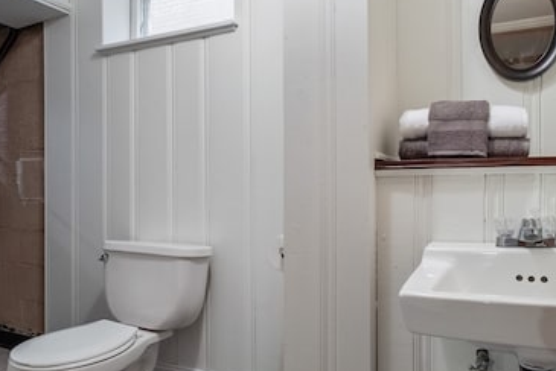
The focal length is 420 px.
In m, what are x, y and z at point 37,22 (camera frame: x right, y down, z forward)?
(-1.28, -0.87, 2.32)

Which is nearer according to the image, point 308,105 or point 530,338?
point 530,338

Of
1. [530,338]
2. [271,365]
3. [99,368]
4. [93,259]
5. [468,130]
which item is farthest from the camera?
[93,259]

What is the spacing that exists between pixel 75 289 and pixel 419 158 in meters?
1.85

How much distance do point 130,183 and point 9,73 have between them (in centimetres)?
110

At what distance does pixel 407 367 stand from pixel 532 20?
112cm

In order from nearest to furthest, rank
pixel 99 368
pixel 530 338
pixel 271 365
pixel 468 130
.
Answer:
1. pixel 530 338
2. pixel 468 130
3. pixel 99 368
4. pixel 271 365

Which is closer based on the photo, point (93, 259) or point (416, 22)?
point (416, 22)

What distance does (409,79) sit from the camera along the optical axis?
1417mm

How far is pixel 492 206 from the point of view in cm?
110

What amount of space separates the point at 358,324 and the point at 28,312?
6.64ft

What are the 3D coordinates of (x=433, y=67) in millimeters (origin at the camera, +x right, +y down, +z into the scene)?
(525, -397, 1392)

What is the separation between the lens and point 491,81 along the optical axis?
4.34 ft

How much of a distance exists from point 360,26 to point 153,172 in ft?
3.99

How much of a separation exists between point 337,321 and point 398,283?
8.1 inches

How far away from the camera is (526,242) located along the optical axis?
3.30ft

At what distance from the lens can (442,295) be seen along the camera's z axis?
0.77 metres

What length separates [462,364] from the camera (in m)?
1.12

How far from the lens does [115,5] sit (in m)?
2.16

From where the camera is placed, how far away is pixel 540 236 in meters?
1.00

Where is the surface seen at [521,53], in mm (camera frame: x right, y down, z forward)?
(770, -415, 1289)

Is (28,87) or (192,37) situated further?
(28,87)

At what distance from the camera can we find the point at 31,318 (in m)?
2.39
